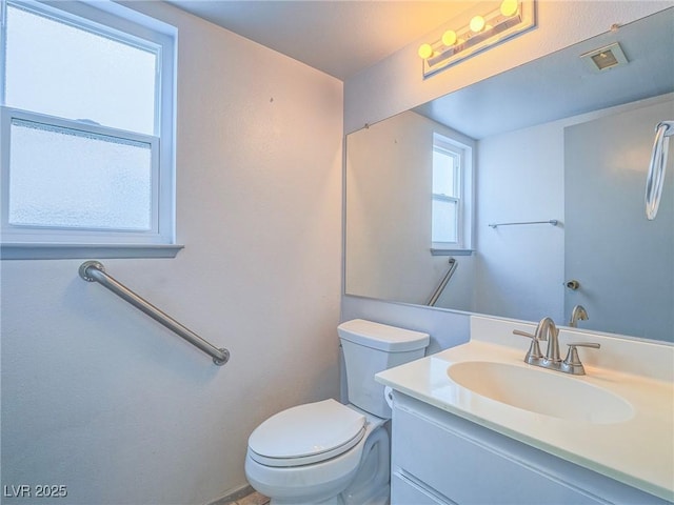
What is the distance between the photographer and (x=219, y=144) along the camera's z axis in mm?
1396

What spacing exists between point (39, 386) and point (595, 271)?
1.87 metres

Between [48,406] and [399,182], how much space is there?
1692 mm

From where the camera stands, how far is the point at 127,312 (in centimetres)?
118

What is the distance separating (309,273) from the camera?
1.71 metres

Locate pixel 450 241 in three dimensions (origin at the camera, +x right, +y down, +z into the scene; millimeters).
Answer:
(520, -51, 1434)

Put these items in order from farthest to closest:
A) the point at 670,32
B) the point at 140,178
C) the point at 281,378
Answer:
the point at 281,378 > the point at 140,178 > the point at 670,32

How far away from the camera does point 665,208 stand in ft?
2.91

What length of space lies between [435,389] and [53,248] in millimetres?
1277

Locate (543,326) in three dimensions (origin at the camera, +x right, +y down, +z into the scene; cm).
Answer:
(65, 23, 97)

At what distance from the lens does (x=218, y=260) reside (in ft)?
4.58

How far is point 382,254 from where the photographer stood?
1.71 metres

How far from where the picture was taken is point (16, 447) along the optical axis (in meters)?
1.00

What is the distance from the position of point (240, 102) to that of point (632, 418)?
1.70 meters

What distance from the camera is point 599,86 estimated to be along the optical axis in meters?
1.01

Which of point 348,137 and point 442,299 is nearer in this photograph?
point 442,299

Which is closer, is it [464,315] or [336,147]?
[464,315]

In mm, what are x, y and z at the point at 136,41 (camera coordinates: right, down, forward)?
(-814, -857, 1267)

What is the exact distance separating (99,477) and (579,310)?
5.81ft

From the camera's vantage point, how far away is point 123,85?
4.10 feet

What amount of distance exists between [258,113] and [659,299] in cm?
165

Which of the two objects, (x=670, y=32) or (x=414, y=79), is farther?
(x=414, y=79)

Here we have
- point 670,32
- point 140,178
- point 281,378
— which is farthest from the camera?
point 281,378
